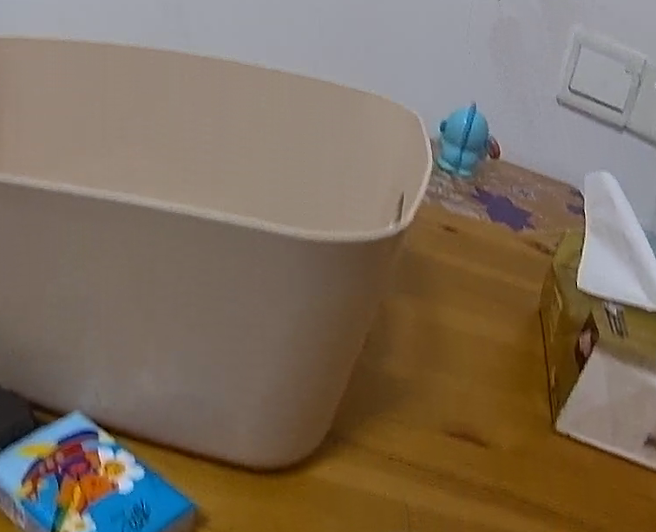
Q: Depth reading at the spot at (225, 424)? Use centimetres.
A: Approximately 23.6 cm
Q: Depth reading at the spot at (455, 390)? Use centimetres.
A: Approximately 33.9 cm
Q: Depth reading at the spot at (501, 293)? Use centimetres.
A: Approximately 44.5 cm
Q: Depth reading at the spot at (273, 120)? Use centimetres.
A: Approximately 37.5 cm
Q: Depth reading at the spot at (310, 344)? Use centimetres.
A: Approximately 21.3 cm
